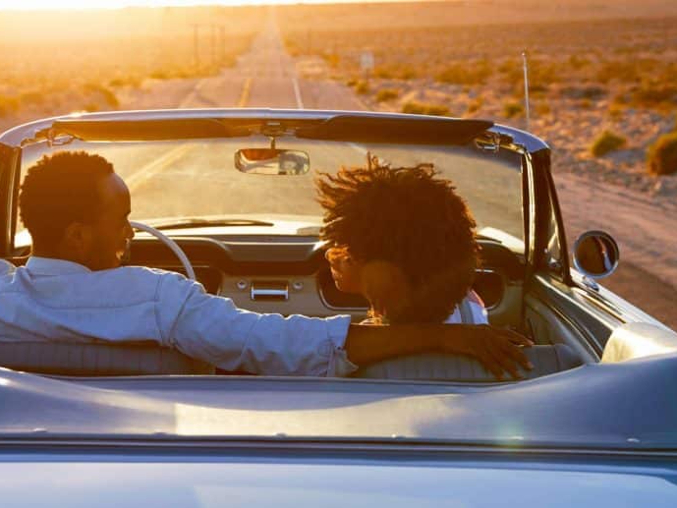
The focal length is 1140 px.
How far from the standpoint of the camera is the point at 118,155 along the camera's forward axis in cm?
2139

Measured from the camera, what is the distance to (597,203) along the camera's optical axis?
636 inches

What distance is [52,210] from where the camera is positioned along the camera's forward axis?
8.74ft

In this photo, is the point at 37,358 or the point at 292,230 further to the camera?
the point at 292,230

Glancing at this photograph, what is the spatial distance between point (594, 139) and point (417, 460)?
26.5 m

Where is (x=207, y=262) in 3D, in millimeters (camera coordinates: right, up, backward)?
(-541, -37, -4694)

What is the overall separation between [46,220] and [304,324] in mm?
657

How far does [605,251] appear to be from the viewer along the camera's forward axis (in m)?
4.08

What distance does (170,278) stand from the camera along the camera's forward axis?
2626 millimetres

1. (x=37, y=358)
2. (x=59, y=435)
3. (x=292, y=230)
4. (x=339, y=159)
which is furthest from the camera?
(x=339, y=159)

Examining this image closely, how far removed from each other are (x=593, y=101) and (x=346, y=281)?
1711 inches

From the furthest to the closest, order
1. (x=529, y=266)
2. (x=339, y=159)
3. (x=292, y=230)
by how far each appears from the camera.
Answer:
(x=339, y=159), (x=292, y=230), (x=529, y=266)

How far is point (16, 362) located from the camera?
8.39 ft

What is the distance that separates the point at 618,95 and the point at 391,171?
41125mm

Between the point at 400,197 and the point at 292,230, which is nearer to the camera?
the point at 400,197

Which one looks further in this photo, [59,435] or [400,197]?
[400,197]

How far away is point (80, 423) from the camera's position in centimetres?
184

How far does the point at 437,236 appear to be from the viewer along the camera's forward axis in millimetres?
2699

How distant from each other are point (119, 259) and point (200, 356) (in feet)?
1.06

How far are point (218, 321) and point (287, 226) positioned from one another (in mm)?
2607

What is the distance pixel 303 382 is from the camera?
87.8 inches

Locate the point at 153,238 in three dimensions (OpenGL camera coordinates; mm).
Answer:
(-758, 64, -4640)

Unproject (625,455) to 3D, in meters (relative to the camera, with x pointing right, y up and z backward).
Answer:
(0.45, -0.32, -1.81)
